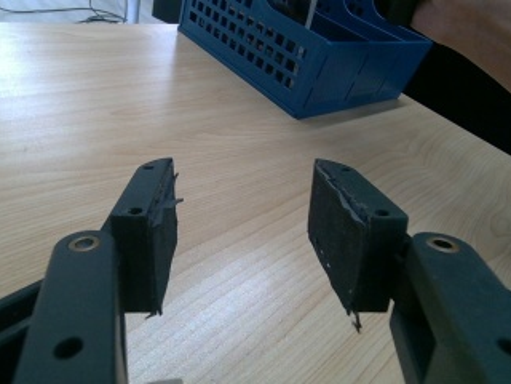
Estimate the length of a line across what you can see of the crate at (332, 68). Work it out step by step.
Actual span ≈ 29.0 cm
Opposite edges: (216, 59), (422, 59)
Span in the image = 422 − 216 = 206 px
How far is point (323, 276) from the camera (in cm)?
23.4
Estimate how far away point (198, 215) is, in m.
0.248
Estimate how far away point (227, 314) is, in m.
0.197
